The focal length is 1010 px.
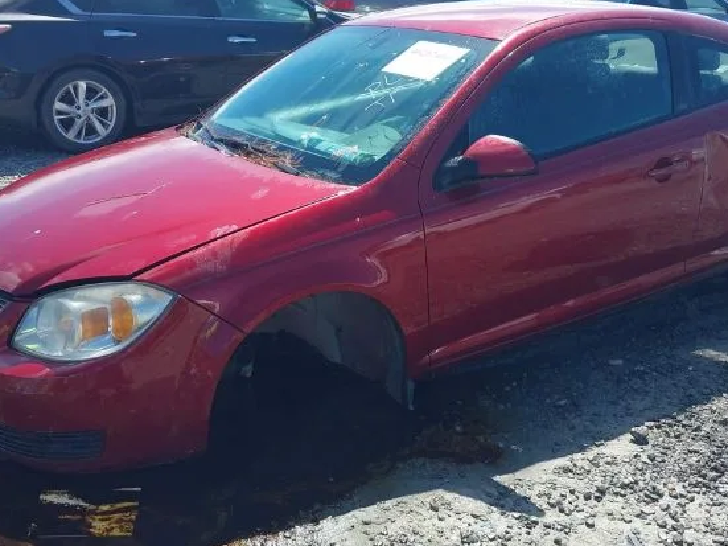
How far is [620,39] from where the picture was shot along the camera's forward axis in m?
4.51

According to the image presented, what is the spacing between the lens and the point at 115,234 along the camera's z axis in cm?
343

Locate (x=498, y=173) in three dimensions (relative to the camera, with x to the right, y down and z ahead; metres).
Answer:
(0.49, -0.36, 3.67)

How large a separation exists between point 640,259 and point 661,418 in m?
0.74

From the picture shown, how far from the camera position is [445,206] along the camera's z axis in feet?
12.3

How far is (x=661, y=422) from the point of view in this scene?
13.3ft

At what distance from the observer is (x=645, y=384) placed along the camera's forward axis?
4408mm

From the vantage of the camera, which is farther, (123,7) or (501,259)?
(123,7)

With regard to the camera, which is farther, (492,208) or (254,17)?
(254,17)

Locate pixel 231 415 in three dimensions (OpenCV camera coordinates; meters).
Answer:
(-0.48, 0.52, 3.65)

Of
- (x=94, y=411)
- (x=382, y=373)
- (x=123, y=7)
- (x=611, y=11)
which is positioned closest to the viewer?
(x=94, y=411)

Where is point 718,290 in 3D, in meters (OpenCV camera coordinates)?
(1.91, 0.09, 5.46)

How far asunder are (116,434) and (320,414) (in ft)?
3.22

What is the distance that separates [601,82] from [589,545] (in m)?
2.05

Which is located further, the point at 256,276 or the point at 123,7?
the point at 123,7

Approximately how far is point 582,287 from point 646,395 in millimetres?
538

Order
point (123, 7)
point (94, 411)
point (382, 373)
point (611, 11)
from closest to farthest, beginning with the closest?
point (94, 411) → point (382, 373) → point (611, 11) → point (123, 7)

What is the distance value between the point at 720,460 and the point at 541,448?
0.66 meters

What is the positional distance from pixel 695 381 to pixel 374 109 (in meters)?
1.85

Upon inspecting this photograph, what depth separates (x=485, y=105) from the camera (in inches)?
155

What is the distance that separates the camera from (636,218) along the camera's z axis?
4365mm

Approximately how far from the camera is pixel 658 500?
3.52 m

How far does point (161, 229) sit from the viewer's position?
3435 millimetres
